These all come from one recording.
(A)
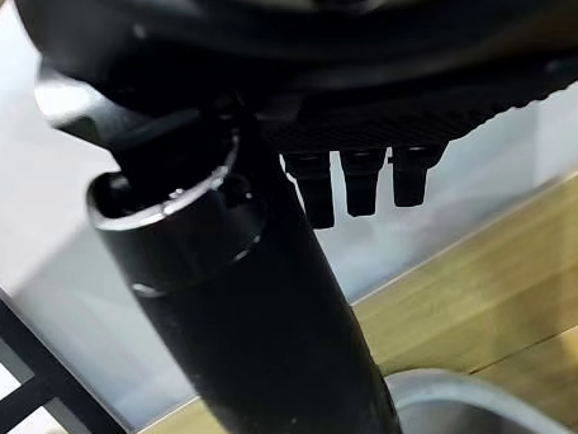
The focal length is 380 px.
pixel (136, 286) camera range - 6 centimeters
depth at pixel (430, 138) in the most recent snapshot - 8 centimeters
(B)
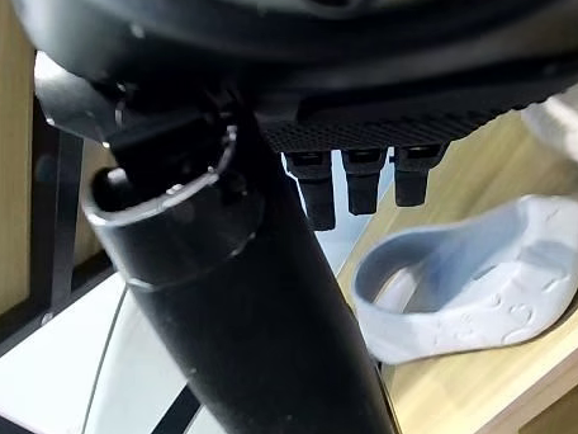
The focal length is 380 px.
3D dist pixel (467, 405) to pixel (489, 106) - 19 centimeters
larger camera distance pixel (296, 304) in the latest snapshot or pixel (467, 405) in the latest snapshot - pixel (467, 405) in the latest snapshot
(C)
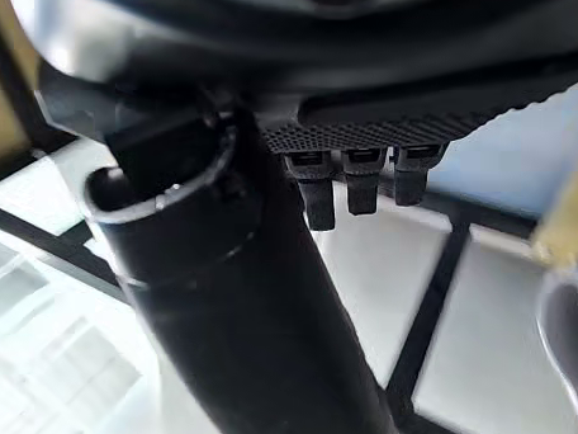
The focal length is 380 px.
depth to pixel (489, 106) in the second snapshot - 6 centimeters
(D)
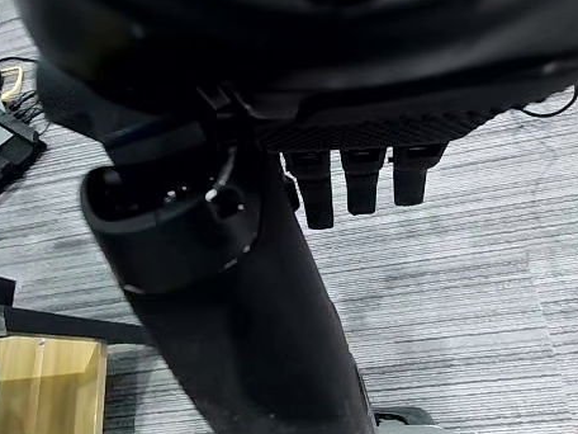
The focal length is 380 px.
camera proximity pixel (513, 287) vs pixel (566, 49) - pixel (566, 49)
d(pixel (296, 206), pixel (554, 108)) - 70 centimeters
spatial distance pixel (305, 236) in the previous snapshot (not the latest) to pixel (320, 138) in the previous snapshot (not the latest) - 3 centimeters
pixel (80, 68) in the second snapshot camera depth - 6 centimeters
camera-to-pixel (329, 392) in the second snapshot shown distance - 7 centimeters
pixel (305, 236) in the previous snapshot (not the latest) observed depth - 6 centimeters
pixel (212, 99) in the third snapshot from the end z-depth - 6 centimeters
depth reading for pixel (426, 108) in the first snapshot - 6 centimeters
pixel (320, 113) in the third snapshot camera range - 6 centimeters
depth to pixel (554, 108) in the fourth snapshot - 62 centimeters
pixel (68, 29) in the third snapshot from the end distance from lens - 5 centimeters
